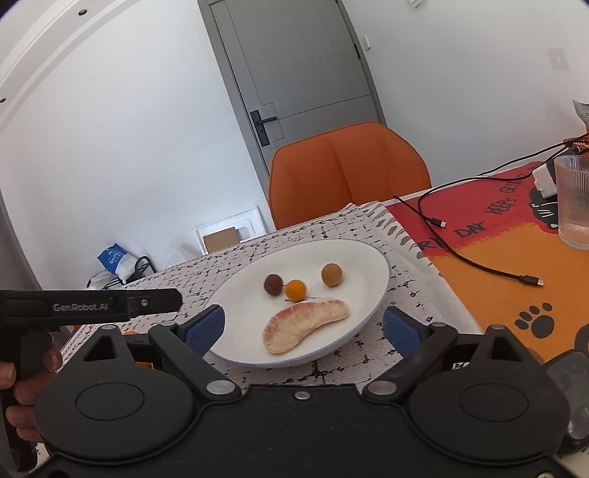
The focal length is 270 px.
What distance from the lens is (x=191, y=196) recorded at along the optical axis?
1726 mm

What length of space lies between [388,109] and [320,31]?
681 millimetres

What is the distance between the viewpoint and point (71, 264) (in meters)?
1.834

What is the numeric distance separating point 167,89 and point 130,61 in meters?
0.430

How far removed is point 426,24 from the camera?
705 millimetres

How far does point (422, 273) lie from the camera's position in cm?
27.7

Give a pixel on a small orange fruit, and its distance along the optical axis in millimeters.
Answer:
(295, 289), 301 millimeters

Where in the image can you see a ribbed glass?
(574, 199)

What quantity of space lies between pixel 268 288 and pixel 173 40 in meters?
1.901

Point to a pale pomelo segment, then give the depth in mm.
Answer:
(306, 324), 252 mm

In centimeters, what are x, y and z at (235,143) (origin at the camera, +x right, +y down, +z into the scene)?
(-42.4, -62.1, 161.7)

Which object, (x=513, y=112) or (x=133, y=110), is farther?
(x=133, y=110)

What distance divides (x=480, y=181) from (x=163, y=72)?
73.74 inches

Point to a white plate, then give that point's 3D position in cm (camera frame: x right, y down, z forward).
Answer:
[364, 265], at (6.9, 2.5, 29.7)

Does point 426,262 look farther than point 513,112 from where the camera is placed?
No

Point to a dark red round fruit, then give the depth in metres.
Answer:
(273,284), 0.323 metres

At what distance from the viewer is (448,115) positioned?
0.902 meters

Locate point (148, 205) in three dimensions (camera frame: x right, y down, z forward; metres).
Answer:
(-1.096, -0.261, 1.730)

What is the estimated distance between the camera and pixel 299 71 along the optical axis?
4.795 feet

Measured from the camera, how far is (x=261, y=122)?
5.161 feet

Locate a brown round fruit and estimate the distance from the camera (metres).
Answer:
[332, 274], 0.308 metres

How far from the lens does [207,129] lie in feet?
5.158

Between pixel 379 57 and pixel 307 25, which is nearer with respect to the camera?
pixel 379 57
